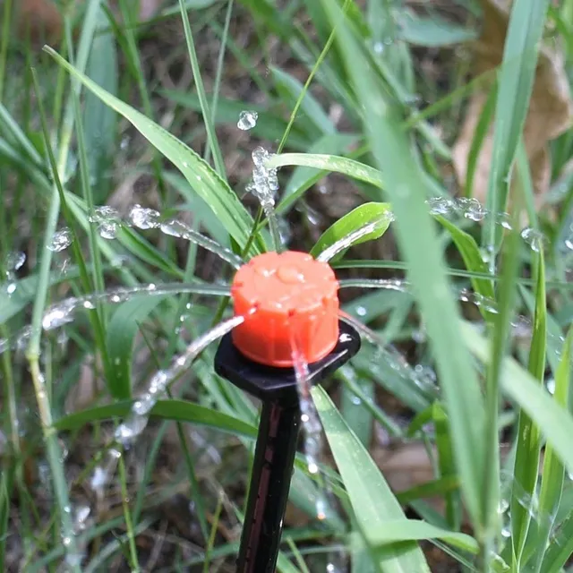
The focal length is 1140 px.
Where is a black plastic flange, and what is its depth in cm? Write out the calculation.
Position in the image: (281, 376)
Edges: (218, 374), (358, 349)
Apparent size = √((358 - 218)² + (374 - 349)²) = 142 px
Physical size ≈ 2.3 cm
Distance = focal length · physical size / apparent size = 1140 · 2.3 / 142 = 18.5 cm
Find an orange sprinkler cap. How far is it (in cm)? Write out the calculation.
Position in the image: (286, 308)
Edges: (284, 366), (287, 251)
Apparent size = √((287 - 284)² + (366 - 251)²) = 115 px
Physical size ≈ 1.8 cm
Distance = focal length · physical size / apparent size = 1140 · 1.8 / 115 = 17.8 cm
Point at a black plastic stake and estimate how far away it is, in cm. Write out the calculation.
Position in the image: (274, 441)
Edges: (252, 572), (340, 321)
Apparent size = √((340 - 252)² + (572 - 321)²) = 266 px
Physical size ≈ 4.7 cm
Distance = focal length · physical size / apparent size = 1140 · 4.7 / 266 = 20.1 cm
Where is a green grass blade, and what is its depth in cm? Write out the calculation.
Position in the image: (529, 430)
Edges: (518, 569), (543, 255)
Apparent size = √((543 - 518)² + (569 - 255)²) = 315 px
Physical size ≈ 5.9 cm
Distance = focal length · physical size / apparent size = 1140 · 5.9 / 315 = 21.4 cm
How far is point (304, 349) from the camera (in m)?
0.183
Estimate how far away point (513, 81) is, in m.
0.272
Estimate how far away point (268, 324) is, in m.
0.179
